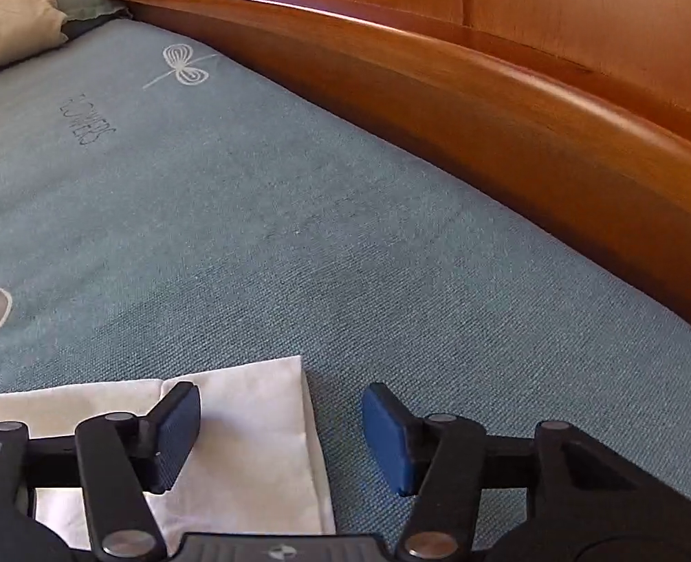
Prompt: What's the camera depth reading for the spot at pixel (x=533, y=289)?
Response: 195 mm

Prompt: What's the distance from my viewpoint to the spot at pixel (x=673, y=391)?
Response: 153 mm

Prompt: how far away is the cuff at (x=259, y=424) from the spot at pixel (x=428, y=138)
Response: 188 mm

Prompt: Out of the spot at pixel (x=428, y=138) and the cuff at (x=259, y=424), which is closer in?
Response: The cuff at (x=259, y=424)

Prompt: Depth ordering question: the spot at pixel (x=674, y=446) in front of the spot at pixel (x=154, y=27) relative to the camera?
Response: Yes

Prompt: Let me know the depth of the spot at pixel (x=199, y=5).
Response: 401 mm

